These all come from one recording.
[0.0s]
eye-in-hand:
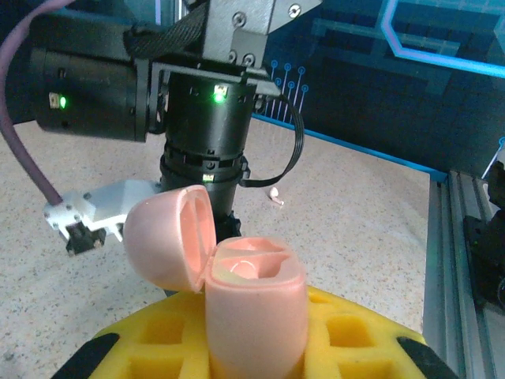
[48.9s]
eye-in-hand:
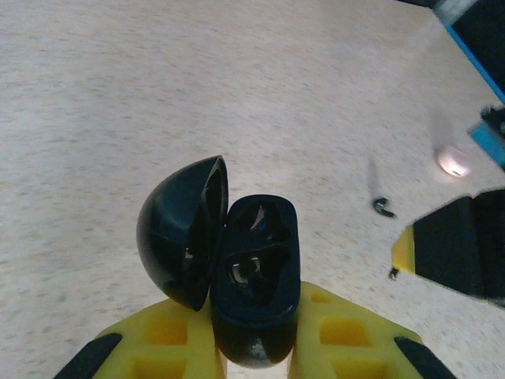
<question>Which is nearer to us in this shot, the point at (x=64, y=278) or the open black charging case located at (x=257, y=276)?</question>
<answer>the open black charging case located at (x=257, y=276)</answer>
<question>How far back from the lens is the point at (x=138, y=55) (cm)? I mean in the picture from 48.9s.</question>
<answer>32.0 cm</answer>
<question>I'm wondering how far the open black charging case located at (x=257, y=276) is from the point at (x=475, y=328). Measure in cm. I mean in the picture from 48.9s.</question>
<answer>36.5 cm</answer>
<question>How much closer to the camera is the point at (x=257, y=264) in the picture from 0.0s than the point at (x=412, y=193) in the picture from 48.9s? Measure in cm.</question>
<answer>31.7 cm</answer>
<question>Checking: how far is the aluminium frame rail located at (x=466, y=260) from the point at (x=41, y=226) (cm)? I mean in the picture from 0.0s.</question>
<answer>52.5 cm</answer>
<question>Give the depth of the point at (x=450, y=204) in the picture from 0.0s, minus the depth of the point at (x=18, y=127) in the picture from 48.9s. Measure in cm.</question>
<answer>32.0 cm</answer>
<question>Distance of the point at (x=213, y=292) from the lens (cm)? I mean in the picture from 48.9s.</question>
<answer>6.6 cm</answer>
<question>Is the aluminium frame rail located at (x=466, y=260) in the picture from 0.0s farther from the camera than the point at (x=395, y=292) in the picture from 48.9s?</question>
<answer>yep</answer>
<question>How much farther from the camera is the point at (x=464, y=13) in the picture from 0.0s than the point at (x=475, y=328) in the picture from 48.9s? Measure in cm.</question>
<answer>23.5 cm</answer>
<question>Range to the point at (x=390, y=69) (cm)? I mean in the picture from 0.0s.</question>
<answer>64.7 cm</answer>
